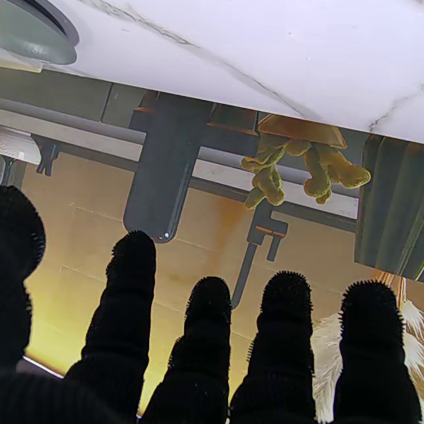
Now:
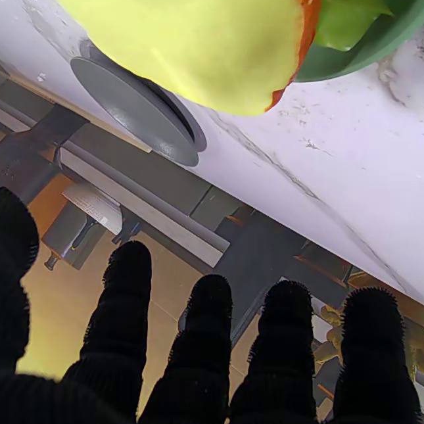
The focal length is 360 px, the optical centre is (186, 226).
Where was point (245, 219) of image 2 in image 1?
[153, 105]
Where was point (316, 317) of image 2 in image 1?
[239, 171]
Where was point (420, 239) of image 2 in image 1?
[278, 43]
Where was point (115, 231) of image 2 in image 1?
[35, 161]
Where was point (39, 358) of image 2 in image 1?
hidden
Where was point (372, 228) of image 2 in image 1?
[243, 53]
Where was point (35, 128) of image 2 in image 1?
out of view
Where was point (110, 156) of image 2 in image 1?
[3, 89]
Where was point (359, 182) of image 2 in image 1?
[203, 0]
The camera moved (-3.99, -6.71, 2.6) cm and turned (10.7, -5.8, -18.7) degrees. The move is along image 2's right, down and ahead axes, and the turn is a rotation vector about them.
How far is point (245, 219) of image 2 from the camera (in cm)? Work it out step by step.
In image 1: (153, 105)
Lens distortion: small
With the camera's turn undone = (153, 105) rotated by (-10.7, 5.8, 18.7) degrees = (218, 177)
Parallax in y = 177 − 219 = -42 px
Pixels from centre = 177 − 226 = -49 px
Depth = (focal length × move down − pixels from centre × move ahead) / parallax = (360 × (-6.71) − (-49) × 2.6) / (-42) = (-2415.6 − (-127.4)) / (-42) = -2288.2 / (-42) = 54.5 cm
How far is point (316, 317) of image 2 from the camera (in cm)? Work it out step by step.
In image 1: (239, 171)
Lens distortion: small
With the camera's turn undone = (239, 171) rotated by (-10.7, 5.8, 18.7) degrees = (280, 263)
Parallax in y = 263 − 317 = -54 px
Pixels from centre = 263 − 226 = 37 px
Depth = (focal length × move down − pixels from centre × move ahead) / parallax = (360 × (-6.71) − 37 × 2.6) / (-54) = (-2415.6 − 96.2) / (-54) = -2511.8 / (-54) = 46.5 cm
